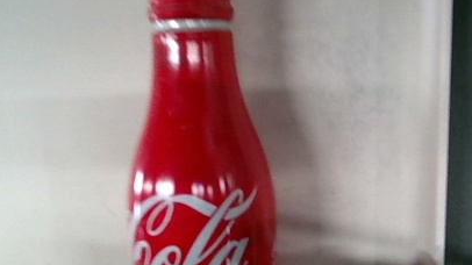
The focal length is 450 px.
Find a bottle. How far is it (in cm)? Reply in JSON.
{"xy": [194, 230], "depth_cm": 14.7}
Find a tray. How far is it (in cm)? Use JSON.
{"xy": [1, 78], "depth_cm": 23.0}
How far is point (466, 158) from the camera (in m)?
0.17
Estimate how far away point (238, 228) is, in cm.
15.1
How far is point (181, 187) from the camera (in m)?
0.15
